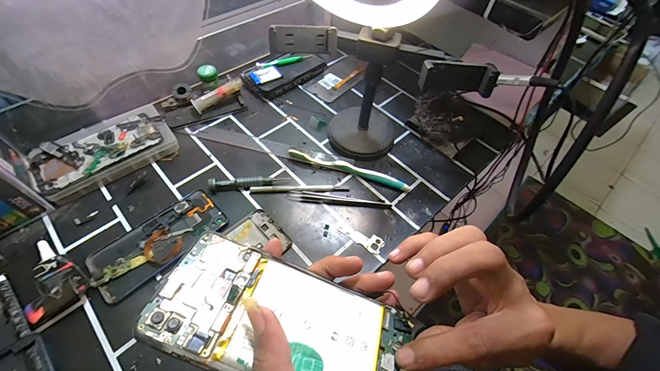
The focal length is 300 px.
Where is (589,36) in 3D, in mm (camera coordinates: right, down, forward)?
(587, -337, 669)

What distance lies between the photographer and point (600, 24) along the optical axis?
2.549 feet

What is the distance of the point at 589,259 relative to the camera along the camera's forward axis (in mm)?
1200

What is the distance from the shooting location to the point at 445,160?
471 millimetres

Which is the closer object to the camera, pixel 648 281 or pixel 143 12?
pixel 143 12

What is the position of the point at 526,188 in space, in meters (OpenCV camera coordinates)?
(0.909, 0.013, 1.370)

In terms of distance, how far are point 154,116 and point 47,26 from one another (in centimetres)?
14.9

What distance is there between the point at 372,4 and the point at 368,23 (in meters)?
0.021

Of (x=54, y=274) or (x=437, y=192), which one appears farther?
(x=437, y=192)

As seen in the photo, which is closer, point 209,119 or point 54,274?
point 54,274

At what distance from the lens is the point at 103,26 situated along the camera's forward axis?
1.273 feet

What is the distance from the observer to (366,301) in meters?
0.195

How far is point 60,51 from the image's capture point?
373mm

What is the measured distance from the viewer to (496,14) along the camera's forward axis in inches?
14.30

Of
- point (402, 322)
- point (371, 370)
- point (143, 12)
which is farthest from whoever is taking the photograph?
point (143, 12)

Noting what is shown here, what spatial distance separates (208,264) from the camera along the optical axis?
182 millimetres

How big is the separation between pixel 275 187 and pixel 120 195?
21.2 centimetres

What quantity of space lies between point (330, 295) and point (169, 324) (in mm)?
91

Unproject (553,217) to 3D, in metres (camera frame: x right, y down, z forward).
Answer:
(0.995, 0.144, 1.315)

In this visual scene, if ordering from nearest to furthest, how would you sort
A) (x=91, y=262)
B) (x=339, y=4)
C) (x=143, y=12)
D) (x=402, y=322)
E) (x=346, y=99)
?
(x=402, y=322) < (x=339, y=4) < (x=91, y=262) < (x=143, y=12) < (x=346, y=99)

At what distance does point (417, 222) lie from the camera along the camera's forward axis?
15.95 inches

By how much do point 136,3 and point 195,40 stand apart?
0.094 metres

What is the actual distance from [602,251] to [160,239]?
5.265ft
